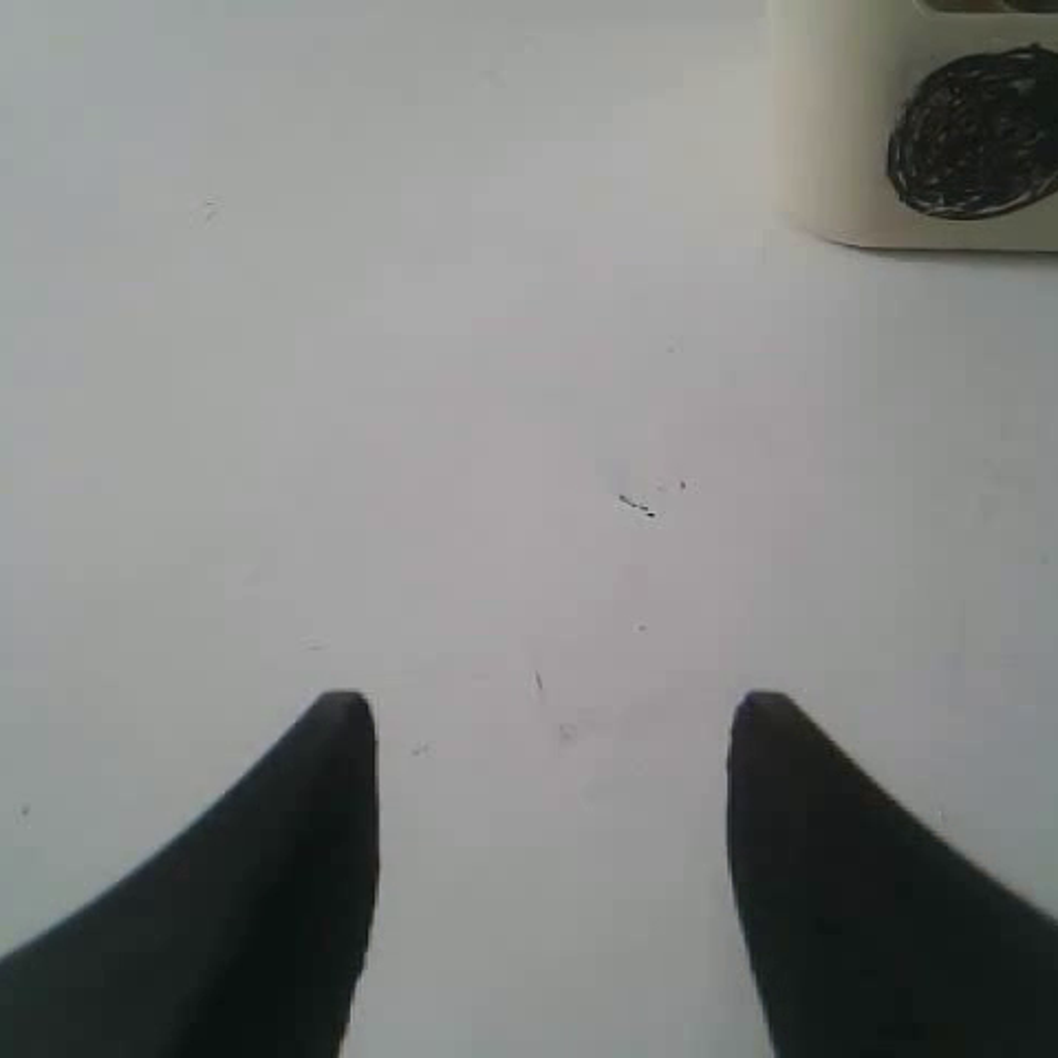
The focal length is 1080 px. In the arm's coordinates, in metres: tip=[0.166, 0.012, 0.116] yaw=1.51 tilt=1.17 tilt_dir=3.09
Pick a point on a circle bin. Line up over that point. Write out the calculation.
Circle bin: at (995, 133)
Where the gripper would land: below the image
Error right in the image ≈ 0.150 m
Error up in the image ≈ 0.282 m
Image right, in the arm's axes = (cos(yaw), sin(yaw)) = (cos(1.51), sin(1.51)) = (0.061, 0.998)
Image up, in the arm's axes = (-sin(yaw), cos(yaw)) = (-0.998, 0.061)
Move = error right · image right + error up · image up = 0.150 · (0.061, 0.998) + 0.282 · (-0.998, 0.061) = (-0.272, 0.167) m
New position = tip + move = (0.166, 0.012) + (-0.272, 0.167) = (-0.106, 0.179) m
Distance to move = √((-0.272)² + 0.167²) = 0.319 m
Already lined up (within 0.02 m)? 0.319 ≥ 0.02, so no
